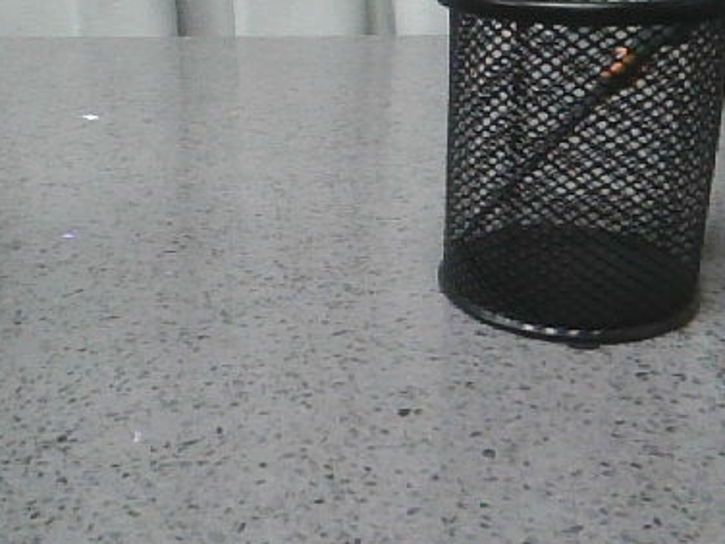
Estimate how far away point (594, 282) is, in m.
0.262
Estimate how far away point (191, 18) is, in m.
0.713
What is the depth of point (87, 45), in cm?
67.4
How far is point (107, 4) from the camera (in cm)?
66.3
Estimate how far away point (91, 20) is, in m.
0.668
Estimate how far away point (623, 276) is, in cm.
26.3
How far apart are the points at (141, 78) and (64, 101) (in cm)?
8.9
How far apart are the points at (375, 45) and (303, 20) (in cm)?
8.1
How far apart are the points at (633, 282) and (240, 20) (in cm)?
48.1
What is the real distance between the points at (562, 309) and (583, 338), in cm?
1.1
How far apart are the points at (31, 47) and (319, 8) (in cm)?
22.1
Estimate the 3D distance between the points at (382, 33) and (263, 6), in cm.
10.4
